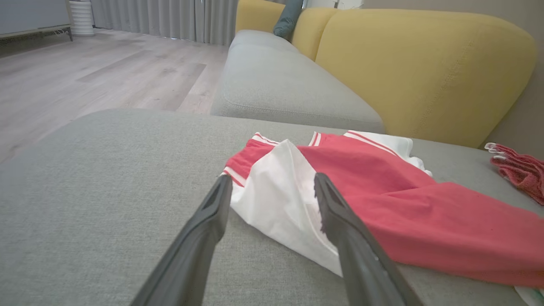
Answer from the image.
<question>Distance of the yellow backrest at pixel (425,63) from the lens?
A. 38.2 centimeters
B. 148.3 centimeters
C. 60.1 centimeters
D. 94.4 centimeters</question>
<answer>C</answer>
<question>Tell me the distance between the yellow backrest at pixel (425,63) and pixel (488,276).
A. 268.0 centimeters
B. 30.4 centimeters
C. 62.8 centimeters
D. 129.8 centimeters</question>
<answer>C</answer>
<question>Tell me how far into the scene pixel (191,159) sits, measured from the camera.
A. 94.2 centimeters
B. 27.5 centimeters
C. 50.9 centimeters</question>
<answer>B</answer>
